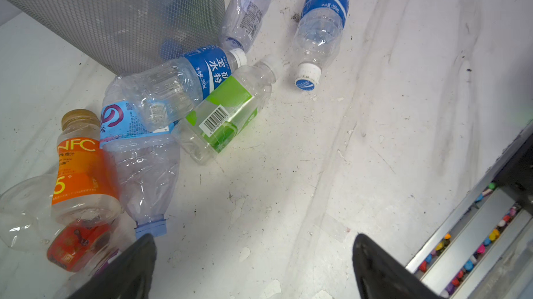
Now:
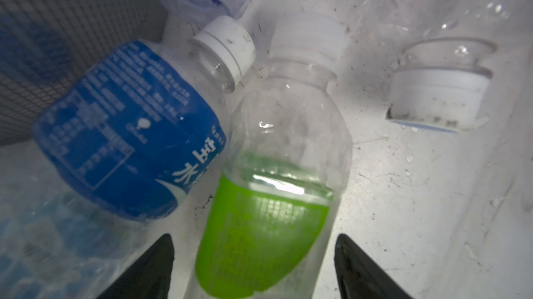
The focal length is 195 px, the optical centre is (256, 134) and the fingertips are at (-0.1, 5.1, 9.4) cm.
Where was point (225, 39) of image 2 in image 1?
[239, 54]
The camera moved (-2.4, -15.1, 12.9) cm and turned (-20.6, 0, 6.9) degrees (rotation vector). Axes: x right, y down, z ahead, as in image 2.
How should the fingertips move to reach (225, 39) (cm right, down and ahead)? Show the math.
Match in image 1: (239, 54)
Lens distortion: small, but non-square pixels can throw off triangulation
Depth by eye ≈ 9.6 cm
Right of the camera ≈ -1.5 cm
Down from the camera ≈ -4.4 cm
From the fingertips = (right, down, depth) − fingertips = (-1.5, -4.4, 9.6) − (-0.1, 5.1, 9.4) = (-1.4, -9.5, 0.2) cm
Between the fingers? no
